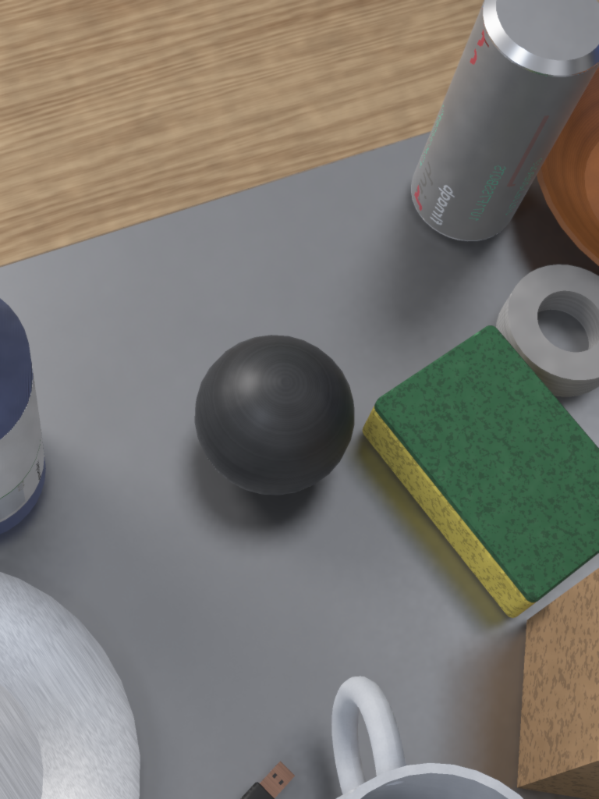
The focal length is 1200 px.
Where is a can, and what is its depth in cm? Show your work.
Pixel: (504, 112)
Opposite edges: (448, 88), (559, 133)
Span in the image = √((559 - 448)² + (133 - 88)²) = 120 px
Actual span ≈ 5.2 cm
Depth = focal length · actual span / span in the image = 1200 · 5.2 / 120 = 52.0 cm
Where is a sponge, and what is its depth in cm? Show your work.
Pixel: (494, 466)
Opposite edges: (423, 368), (580, 566)
Span in the image = √((580 - 423)² + (566 - 368)²) = 253 px
Actual span ≈ 10.6 cm
Depth = focal length · actual span / span in the image = 1200 · 10.6 / 253 = 50.3 cm
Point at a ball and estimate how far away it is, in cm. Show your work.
Pixel: (274, 414)
Opposite edges: (202, 379), (345, 450)
Span in the image = √((345 - 202)² + (450 - 379)²) = 160 px
Actual span ≈ 6.5 cm
Depth = focal length · actual span / span in the image = 1200 · 6.5 / 160 = 48.8 cm
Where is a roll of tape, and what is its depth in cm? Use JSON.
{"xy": [529, 339], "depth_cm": 54.9}
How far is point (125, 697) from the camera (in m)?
0.463
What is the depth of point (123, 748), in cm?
45.6
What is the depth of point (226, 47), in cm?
175.8
